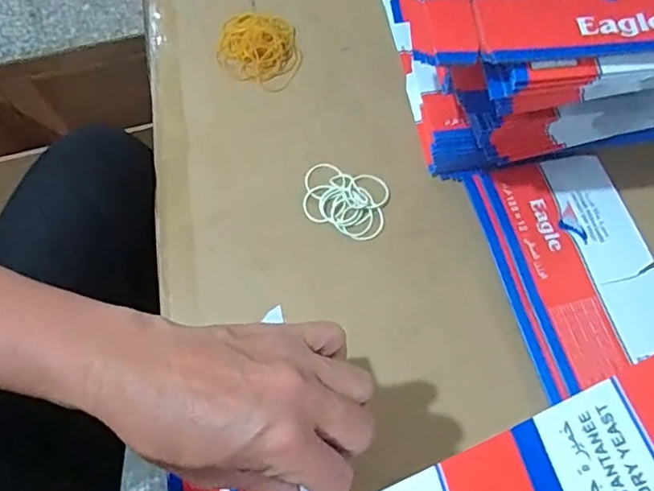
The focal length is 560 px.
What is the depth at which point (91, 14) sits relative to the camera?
174.7cm

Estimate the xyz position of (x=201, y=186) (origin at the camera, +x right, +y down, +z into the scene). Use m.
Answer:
(-0.110, -0.052, 0.490)

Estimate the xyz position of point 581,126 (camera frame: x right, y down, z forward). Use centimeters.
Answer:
(19.8, -9.3, 43.7)

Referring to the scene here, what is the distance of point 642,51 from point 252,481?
1.089 ft

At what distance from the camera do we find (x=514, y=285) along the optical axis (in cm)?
42.6

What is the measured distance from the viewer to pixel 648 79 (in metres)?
0.355

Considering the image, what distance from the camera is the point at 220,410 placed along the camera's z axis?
0.237m

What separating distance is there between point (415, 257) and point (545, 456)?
0.797 feet

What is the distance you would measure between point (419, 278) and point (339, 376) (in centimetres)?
18.8

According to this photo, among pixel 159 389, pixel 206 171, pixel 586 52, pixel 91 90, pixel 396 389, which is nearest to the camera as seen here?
pixel 159 389

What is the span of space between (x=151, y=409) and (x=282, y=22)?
0.431 metres

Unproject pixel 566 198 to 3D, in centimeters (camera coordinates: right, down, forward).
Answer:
(19.7, -3.9, 46.0)

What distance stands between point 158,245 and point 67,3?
1.671 m

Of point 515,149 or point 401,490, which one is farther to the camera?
point 515,149

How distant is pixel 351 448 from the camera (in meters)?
0.265

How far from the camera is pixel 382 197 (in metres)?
0.474

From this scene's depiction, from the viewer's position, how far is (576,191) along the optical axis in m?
0.463

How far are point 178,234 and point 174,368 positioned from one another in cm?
23.2

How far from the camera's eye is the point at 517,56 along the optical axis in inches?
13.17

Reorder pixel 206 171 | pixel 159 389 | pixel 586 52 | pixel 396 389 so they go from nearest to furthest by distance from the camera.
pixel 159 389 < pixel 586 52 < pixel 396 389 < pixel 206 171

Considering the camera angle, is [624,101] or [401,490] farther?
[624,101]

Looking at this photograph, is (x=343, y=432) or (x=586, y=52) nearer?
(x=343, y=432)

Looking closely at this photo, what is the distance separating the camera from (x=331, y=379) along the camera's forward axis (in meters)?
0.269
